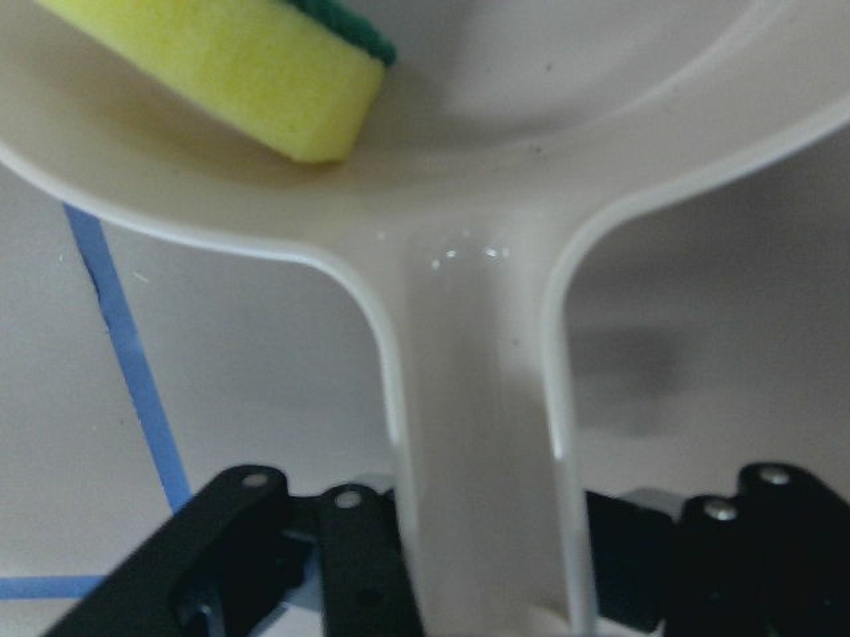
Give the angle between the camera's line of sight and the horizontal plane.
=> Approximately 71°.
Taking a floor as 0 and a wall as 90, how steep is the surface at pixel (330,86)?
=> Approximately 39°.
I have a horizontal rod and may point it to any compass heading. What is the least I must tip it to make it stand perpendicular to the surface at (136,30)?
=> Approximately 74°.
